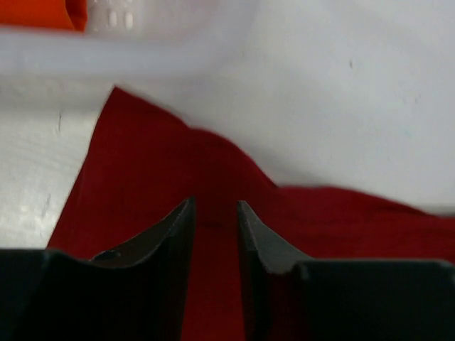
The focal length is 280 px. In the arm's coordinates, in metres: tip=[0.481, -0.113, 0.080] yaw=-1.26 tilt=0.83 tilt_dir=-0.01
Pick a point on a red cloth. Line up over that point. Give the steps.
Red cloth: pixel (212, 185)
Where the gripper would land: (194, 188)
Offset right in the picture ≈ 0.013 m
Offset up in the picture ≈ 0.002 m
Picture right, in the arm's axes = (cos(yaw), sin(yaw)) = (cos(-1.26), sin(-1.26)) = (0.306, -0.952)
Picture up, in the arm's axes = (-sin(yaw), cos(yaw)) = (0.952, 0.306)
Move = offset right × picture right + offset up × picture up = 0.013 × (0.306, -0.952) + 0.002 × (0.952, 0.306) = (0.006, -0.012) m
Target = tip + move = (0.481, -0.113) + (0.006, -0.012) = (0.487, -0.125) m
Length of the move = √(0.006² + (-0.012)²) = 0.013 m
Already lined up (within 0.02 m)? 0.013 < 0.02, so yes
